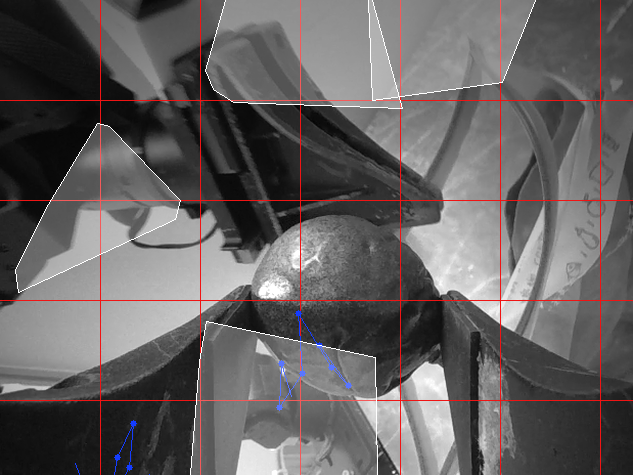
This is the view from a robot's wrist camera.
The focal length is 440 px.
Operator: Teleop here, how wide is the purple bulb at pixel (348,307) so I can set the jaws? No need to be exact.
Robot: 6cm
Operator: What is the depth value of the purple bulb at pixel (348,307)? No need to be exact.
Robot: 12cm
